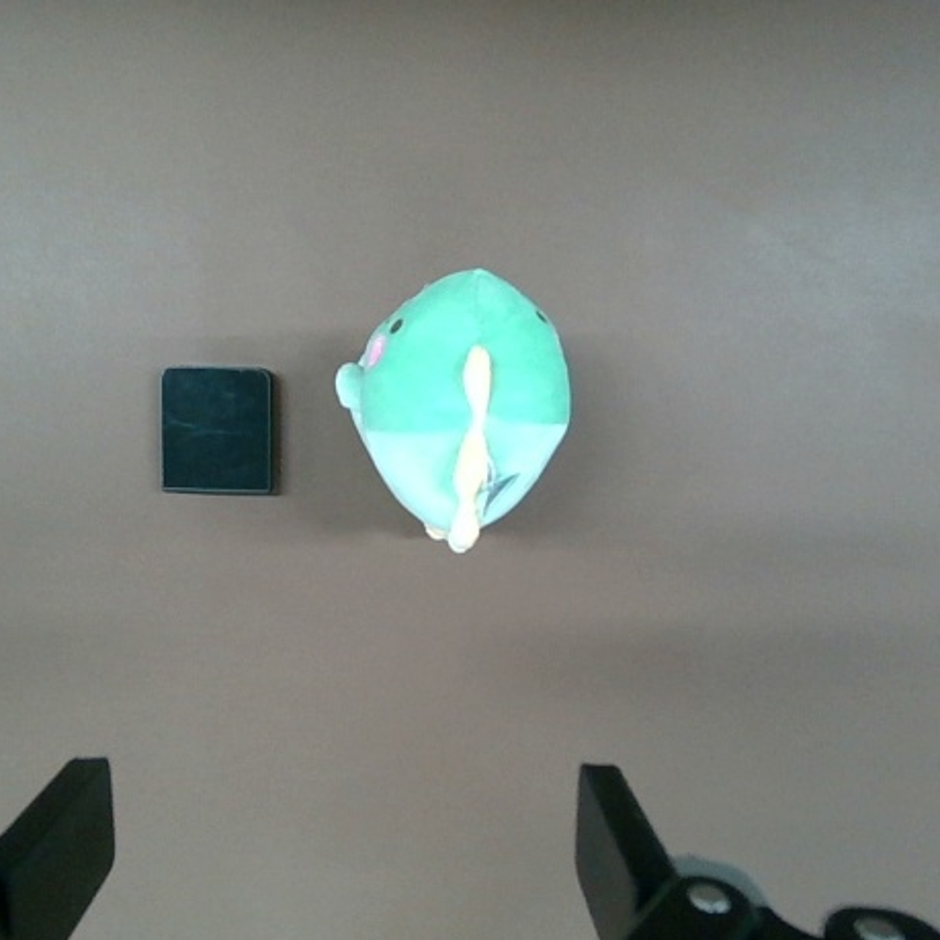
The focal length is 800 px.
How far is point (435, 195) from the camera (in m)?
0.514
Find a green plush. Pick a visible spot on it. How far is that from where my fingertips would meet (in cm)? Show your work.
Where the fingertips would meet: pixel (352, 783), depth ≈ 16.4 cm
Green plush: pixel (455, 394), depth ≈ 35.5 cm
Ahead = object depth - fingertip depth = 35.5 - 16.4 = 19.1 cm
Right of the fingertips ≈ 3.4 cm
Down from the fingertips ≈ -10.5 cm
Total distance = √(ahead² + right² + down²) = √(19.1² + 3.4² + (-10.5)²) = 22.1 cm
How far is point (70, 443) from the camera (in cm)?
53.8
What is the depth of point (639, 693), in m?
0.565
